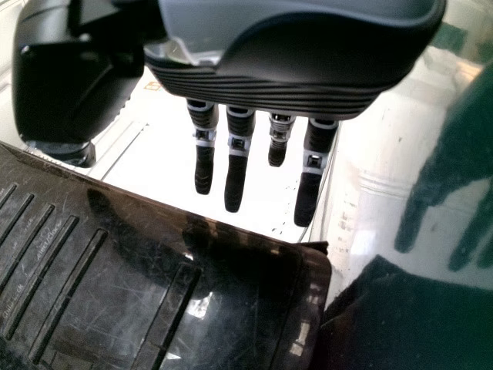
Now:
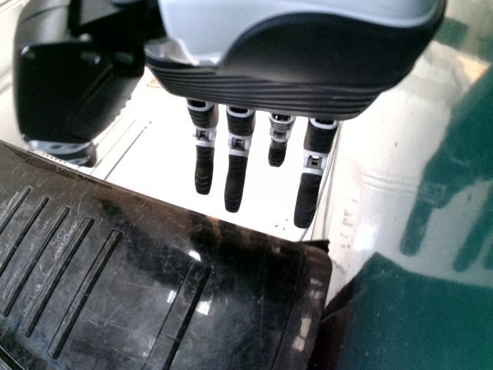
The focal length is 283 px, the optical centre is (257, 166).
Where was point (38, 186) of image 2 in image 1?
[24, 183]
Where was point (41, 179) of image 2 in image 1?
[27, 176]
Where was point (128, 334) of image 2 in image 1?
[111, 341]
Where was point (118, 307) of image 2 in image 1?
[101, 310]
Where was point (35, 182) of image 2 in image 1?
[22, 178]
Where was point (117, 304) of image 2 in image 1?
[100, 307]
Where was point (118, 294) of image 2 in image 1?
[101, 296]
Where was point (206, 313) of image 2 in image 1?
[195, 319]
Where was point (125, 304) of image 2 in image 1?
[109, 308]
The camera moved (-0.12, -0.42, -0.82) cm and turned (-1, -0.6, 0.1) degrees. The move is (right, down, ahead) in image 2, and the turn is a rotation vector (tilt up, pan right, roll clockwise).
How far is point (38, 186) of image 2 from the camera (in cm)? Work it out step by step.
Match in image 1: (24, 183)
Lens distortion: too large to triangulate
Depth by eye ≈ 13.1 cm
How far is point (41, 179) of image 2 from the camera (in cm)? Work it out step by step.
Match in image 1: (27, 176)
Lens distortion: too large to triangulate
Depth by eye ≈ 13.4 cm
